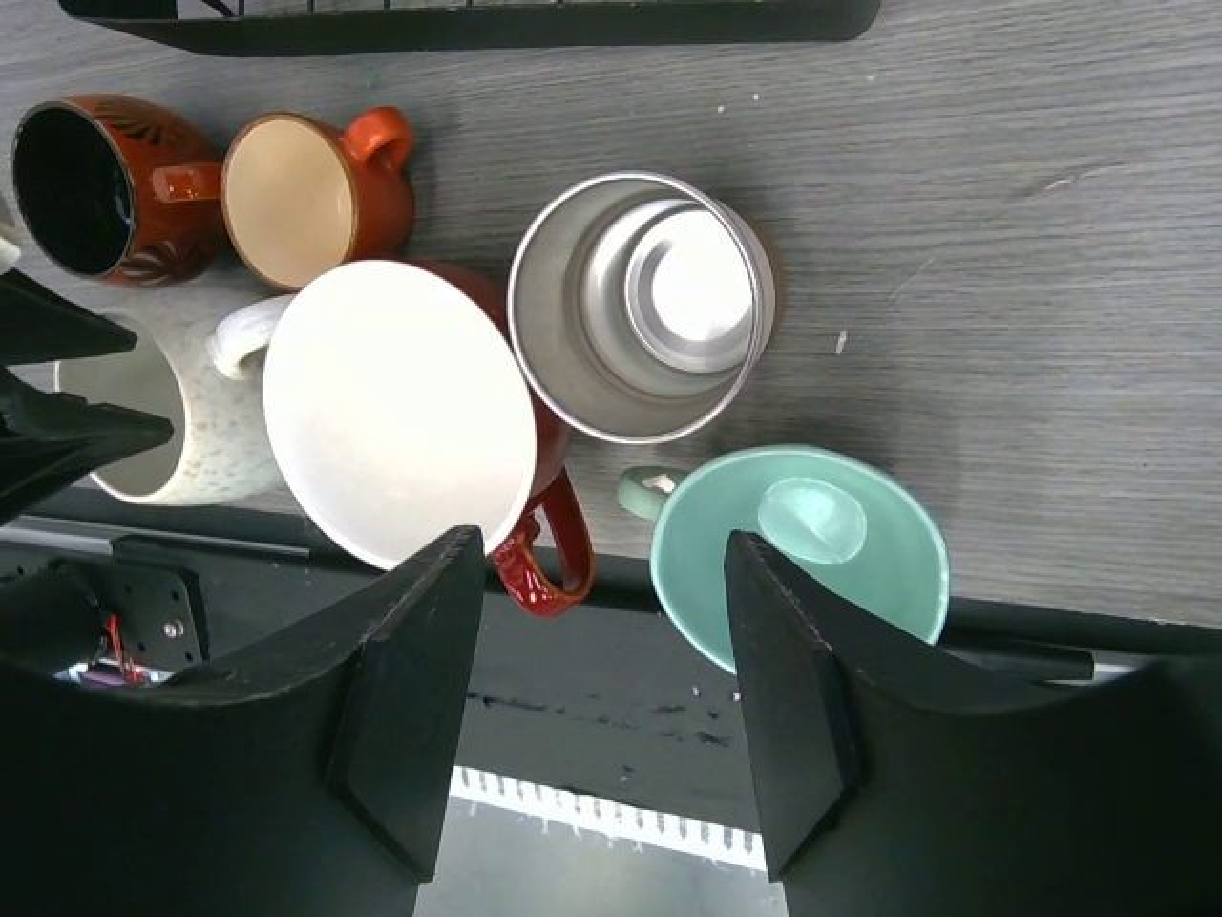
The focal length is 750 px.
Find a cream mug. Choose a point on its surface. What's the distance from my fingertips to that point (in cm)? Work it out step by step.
Where the fingertips would meet: at (600, 548), depth ~ 14.9 cm
Cream mug: at (218, 459), depth ~ 29.1 cm
Ahead = object depth - fingertip depth = 29.1 - 14.9 = 14.2 cm
Right of the fingertips ~ -15.2 cm
Down from the fingertips ~ -1.7 cm
Straight-line distance = sqrt(ahead**2 + right**2 + down**2) = sqrt(14.2**2 + (-15.2)**2 + (-1.7)**2) = 20.9 cm
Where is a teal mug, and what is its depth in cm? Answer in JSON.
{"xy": [837, 516], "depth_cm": 28.6}
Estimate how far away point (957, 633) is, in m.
0.290
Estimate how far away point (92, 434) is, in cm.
25.9
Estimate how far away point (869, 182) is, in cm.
25.5
